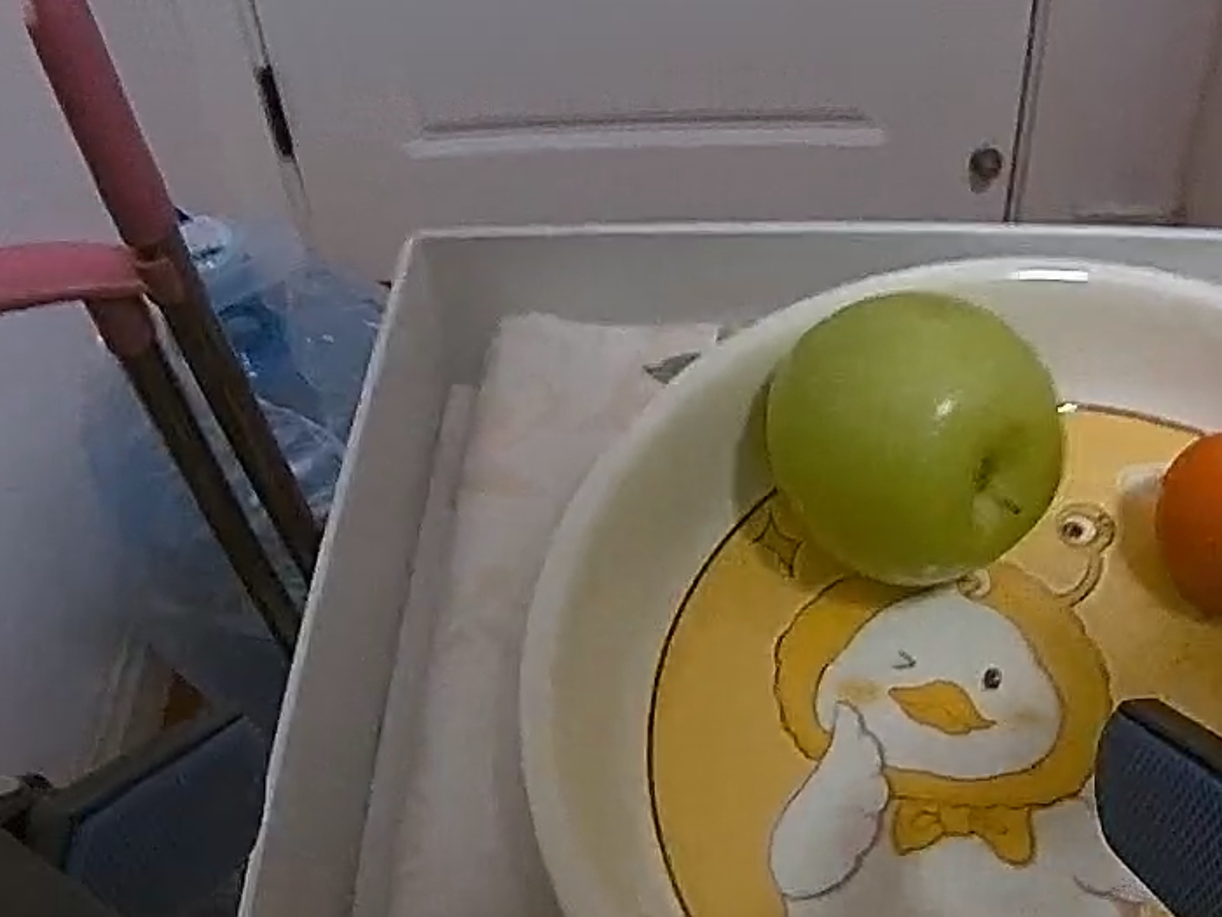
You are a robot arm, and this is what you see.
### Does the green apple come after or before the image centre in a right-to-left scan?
before

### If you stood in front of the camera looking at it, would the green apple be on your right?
no

